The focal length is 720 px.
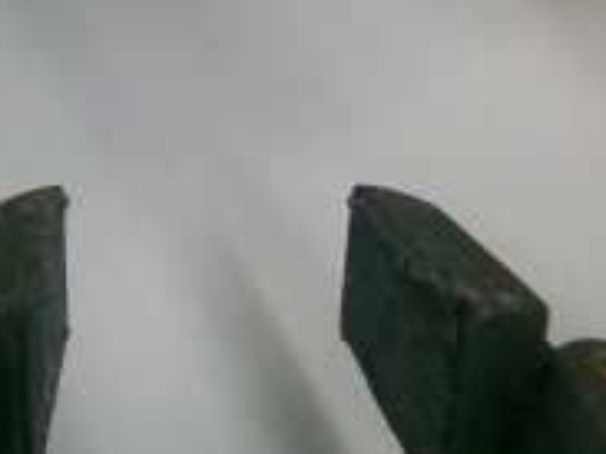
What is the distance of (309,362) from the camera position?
0.486ft

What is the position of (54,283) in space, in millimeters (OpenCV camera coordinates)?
(-33, 8, 91)

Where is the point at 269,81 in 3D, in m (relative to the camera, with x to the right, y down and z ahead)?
(-0.009, -0.036, 0.179)

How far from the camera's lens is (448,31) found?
183 millimetres

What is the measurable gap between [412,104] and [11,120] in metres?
0.100

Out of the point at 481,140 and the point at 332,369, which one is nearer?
the point at 332,369

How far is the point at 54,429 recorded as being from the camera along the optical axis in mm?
143

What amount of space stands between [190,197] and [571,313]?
8.1 cm

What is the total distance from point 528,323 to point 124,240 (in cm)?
10.8

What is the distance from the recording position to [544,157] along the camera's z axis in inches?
6.58

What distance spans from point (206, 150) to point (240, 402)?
6.0cm

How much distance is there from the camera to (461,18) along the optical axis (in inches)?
7.29

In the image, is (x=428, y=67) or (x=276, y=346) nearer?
(x=276, y=346)

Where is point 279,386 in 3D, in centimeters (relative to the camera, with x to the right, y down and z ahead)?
(-0.5, 3.2, 14.6)

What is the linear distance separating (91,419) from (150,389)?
1.4 centimetres

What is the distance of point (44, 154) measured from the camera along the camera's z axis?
0.173 m

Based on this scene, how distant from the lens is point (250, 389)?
146 millimetres

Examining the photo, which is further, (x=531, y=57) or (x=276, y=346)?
(x=531, y=57)

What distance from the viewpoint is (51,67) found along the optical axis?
0.185 m

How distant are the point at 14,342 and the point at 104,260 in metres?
0.091

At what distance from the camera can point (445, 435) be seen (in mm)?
77
